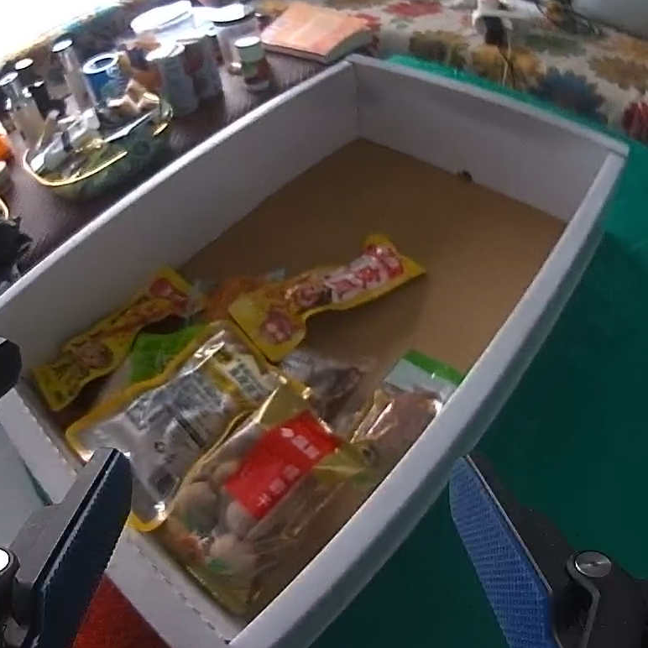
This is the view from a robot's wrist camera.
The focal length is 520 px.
The red label located at (283,461) — how long is it? Answer in a sentence.
A ruler laid along the red label located at (283,461) would read about 6.9 centimetres.
what depth is the red label located at (283,461) at
Answer in a sentence.
The camera's distance to the red label located at (283,461) comes out to 28.1 centimetres.
